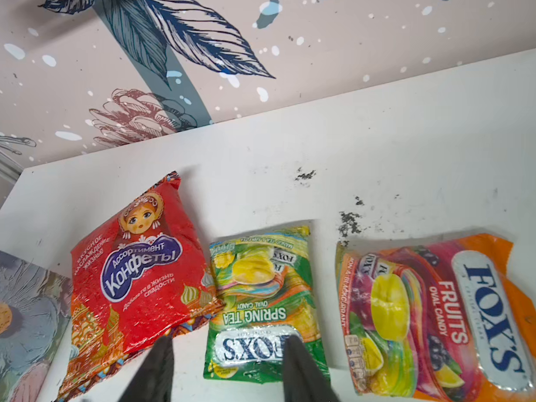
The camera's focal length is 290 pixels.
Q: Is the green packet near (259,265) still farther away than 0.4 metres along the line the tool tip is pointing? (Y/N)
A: N
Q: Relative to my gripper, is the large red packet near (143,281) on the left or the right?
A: Left
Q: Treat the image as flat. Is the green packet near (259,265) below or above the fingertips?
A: Above
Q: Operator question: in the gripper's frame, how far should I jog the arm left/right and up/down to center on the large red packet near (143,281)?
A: Left: 0.105 metres; down: 0.174 metres
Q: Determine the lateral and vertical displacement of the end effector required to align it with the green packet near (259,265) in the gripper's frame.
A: Right: 0.036 metres; down: 0.142 metres
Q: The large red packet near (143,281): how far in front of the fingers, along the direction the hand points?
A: 0.209 metres
